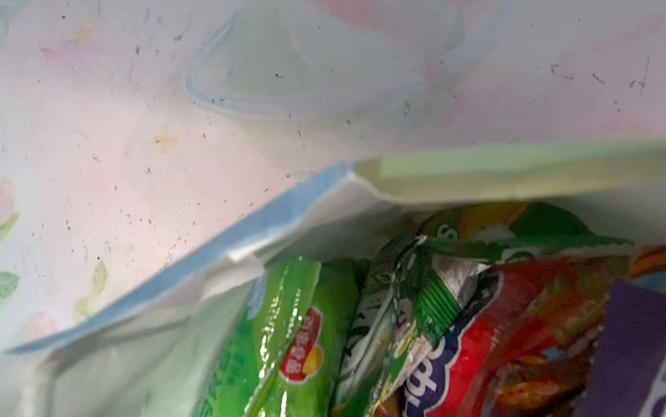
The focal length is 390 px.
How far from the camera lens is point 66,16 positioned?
0.416 m

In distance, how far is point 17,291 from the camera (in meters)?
0.396

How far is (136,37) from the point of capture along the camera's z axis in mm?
393

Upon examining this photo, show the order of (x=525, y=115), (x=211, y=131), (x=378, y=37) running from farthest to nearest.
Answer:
1. (x=211, y=131)
2. (x=378, y=37)
3. (x=525, y=115)

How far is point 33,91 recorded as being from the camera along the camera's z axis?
0.417 m

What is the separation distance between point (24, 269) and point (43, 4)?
0.250 m

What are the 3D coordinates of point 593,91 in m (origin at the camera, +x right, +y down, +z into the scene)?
(0.188, -0.077, 0.290)

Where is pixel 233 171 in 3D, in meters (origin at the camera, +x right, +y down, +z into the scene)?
(-0.086, -0.028, 0.352)

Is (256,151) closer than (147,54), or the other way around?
(256,151)

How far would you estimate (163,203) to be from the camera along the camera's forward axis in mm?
366

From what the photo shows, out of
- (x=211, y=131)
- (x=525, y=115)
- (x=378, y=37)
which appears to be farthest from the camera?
(x=211, y=131)

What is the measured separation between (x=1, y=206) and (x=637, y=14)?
583 mm

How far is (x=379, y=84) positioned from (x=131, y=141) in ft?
0.774

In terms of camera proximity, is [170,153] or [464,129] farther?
[170,153]

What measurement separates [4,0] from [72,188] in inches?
8.14

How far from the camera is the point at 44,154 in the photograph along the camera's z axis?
0.406 meters

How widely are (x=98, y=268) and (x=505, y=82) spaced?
387mm

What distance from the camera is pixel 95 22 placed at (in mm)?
407

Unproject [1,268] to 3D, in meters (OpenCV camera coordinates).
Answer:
(-0.336, 0.058, 0.404)

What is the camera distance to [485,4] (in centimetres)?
31.6

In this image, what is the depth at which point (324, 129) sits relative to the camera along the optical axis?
0.336 m

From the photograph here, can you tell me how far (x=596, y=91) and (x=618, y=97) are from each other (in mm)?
15

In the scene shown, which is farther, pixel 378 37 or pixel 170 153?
pixel 170 153
